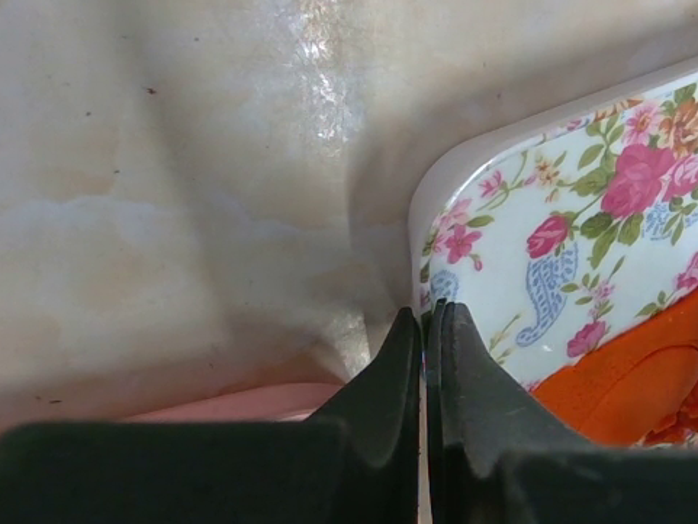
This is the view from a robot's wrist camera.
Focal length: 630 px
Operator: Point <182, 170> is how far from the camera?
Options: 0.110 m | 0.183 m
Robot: 0.110 m
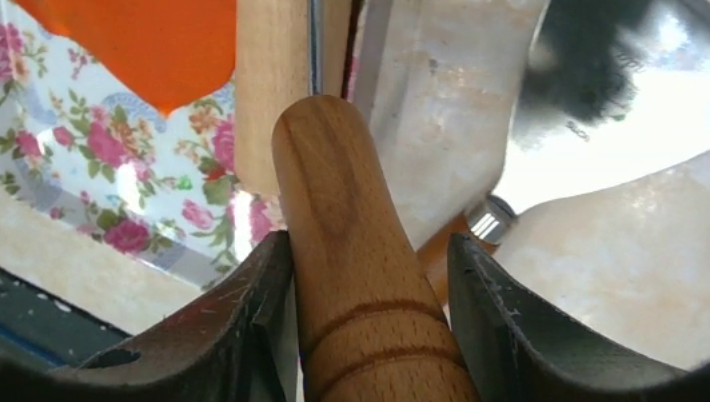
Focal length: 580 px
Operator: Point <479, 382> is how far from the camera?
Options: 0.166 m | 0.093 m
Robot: 0.093 m
